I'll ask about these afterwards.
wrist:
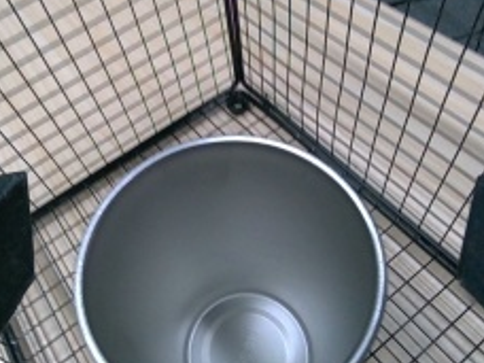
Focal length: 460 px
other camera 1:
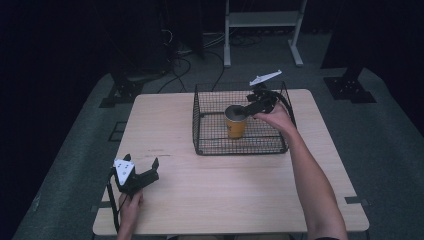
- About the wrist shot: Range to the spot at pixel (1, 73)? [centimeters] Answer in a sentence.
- That's 34.7 cm.
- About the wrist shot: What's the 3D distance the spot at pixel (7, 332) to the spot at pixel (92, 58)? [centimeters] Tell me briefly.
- About 21.7 cm apart.
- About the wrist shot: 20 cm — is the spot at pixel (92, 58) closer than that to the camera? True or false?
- false
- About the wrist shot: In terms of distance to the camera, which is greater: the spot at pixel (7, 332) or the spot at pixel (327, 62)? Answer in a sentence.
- The more distant is the spot at pixel (327, 62).
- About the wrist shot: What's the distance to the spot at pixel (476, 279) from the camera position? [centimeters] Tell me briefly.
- Depth: 9.0 cm.
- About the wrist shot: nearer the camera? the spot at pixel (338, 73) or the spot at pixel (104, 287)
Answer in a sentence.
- It's the spot at pixel (104, 287).
